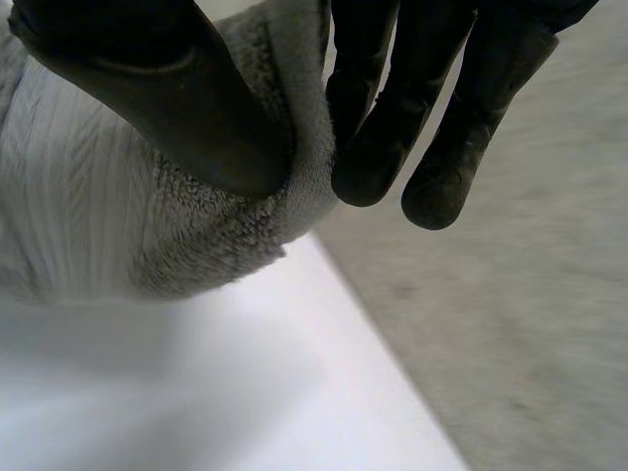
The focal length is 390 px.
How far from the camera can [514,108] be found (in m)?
0.500

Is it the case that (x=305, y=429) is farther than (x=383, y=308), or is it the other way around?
(x=383, y=308)

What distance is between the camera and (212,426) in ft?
1.071

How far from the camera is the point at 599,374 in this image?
1.479ft

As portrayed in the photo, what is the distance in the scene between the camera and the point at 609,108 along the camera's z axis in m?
0.449

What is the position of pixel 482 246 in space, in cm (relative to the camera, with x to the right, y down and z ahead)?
(22.2, 1.5, 51.8)

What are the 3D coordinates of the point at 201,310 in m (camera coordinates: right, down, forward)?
(-0.111, 0.074, 0.385)

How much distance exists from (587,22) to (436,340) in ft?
1.428

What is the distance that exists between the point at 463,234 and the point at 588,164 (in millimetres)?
162

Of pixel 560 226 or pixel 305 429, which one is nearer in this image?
pixel 305 429

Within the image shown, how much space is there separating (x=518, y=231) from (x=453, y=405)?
25.0 centimetres

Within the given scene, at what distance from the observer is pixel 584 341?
458mm

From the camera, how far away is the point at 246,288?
44.4cm

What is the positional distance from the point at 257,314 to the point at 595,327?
38.9 cm

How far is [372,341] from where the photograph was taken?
1.843ft

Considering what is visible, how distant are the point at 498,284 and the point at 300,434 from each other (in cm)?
31.1

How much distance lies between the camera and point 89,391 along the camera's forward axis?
28.1cm

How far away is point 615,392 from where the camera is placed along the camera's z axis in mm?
444

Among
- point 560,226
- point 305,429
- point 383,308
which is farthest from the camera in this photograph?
point 383,308

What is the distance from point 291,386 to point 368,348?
0.168m

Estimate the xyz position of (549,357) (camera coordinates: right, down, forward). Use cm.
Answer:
(28.6, 14.8, 47.7)

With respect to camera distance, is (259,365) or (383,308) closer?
(259,365)

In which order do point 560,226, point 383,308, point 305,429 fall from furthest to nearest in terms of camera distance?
point 383,308
point 560,226
point 305,429
